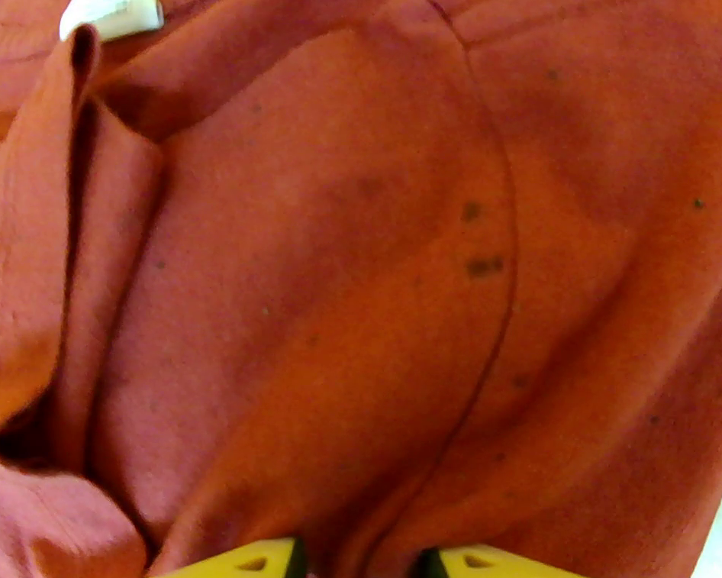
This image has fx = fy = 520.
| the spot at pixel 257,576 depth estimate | 7 cm. |
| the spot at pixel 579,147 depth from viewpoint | 9 cm. |
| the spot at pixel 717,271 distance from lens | 8 cm. |
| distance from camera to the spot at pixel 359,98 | 9 cm. |
